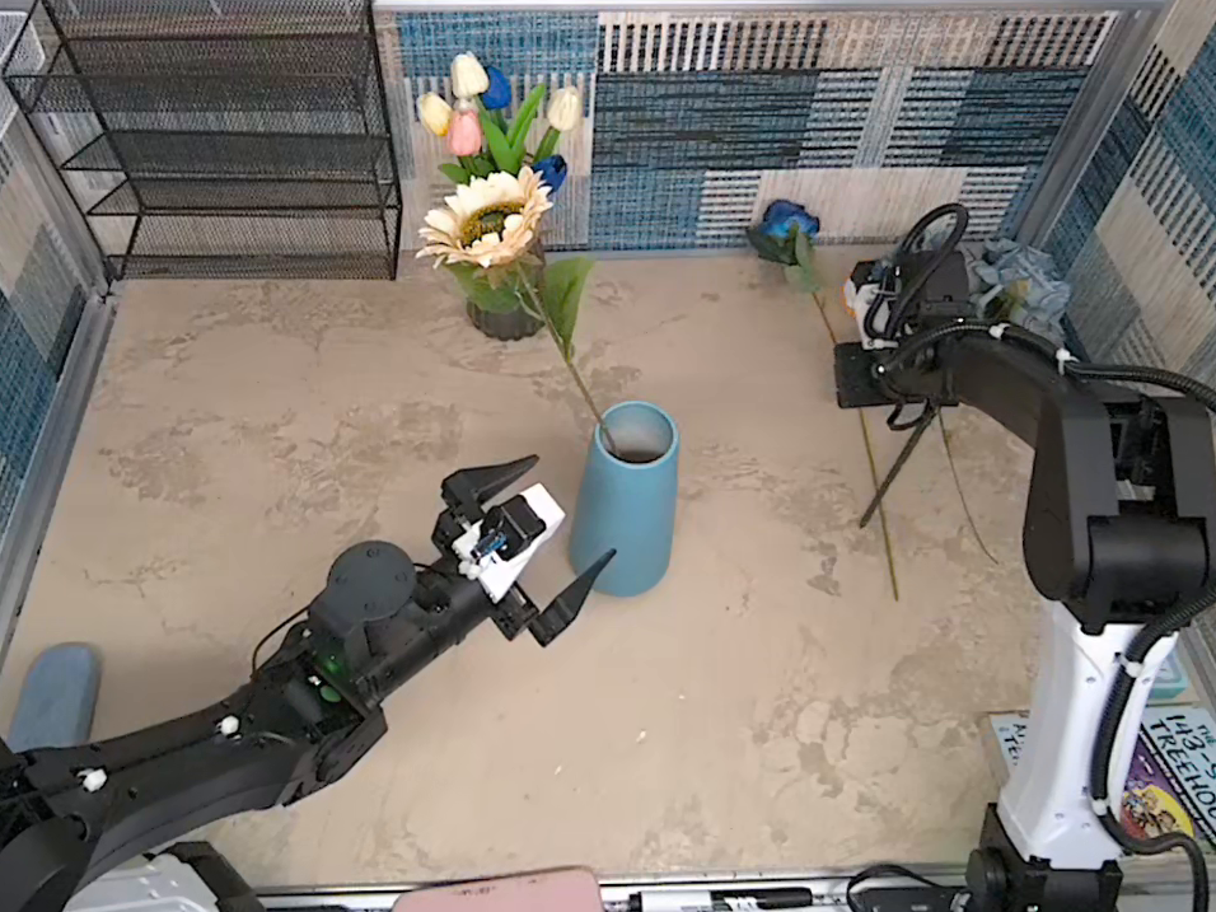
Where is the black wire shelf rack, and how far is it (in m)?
(195, 135), 1.130 m
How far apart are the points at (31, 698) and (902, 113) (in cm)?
110.2
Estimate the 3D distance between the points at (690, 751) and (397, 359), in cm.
53.5
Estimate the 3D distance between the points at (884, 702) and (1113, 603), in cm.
33.9
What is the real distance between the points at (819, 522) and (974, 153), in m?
0.523
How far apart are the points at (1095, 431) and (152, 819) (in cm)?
58.2
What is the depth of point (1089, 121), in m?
1.109
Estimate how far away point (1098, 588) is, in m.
0.578
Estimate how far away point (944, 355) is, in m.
0.792
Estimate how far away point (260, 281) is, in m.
1.225
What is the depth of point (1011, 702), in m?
0.881
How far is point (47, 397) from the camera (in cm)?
114.9
